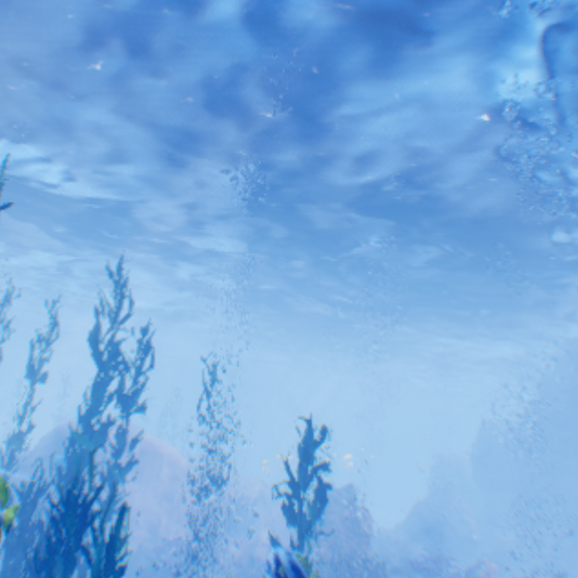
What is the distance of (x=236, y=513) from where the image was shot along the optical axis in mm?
26036

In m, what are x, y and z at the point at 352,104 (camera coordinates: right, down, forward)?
(1.41, -4.15, 12.63)

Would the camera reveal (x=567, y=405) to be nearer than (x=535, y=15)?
No

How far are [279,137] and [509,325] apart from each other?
71.1 ft

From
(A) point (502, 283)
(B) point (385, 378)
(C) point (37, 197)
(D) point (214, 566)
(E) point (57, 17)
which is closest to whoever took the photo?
(E) point (57, 17)

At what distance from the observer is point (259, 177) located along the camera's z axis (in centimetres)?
1702

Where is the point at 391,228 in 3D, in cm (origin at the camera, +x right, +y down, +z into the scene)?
(339, -218, 2004)

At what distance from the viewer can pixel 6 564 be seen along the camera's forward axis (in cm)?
1094

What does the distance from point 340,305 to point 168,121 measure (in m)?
19.7

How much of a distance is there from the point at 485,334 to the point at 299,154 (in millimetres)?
23170

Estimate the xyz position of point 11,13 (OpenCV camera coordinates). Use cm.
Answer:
(-552, -547, 1042)

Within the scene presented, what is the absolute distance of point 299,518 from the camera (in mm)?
10723

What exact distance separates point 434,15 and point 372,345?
3499 cm

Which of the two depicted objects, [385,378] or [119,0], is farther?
[385,378]

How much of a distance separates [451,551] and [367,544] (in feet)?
42.8

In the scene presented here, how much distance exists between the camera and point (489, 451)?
35.6 meters

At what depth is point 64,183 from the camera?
19143mm

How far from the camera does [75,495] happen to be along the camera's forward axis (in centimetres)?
793

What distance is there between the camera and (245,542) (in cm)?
2324

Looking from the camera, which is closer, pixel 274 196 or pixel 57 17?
pixel 57 17

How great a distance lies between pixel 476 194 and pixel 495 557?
19776 mm

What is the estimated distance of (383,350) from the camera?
4516cm

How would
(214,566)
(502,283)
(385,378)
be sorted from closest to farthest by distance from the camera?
(214,566), (502,283), (385,378)
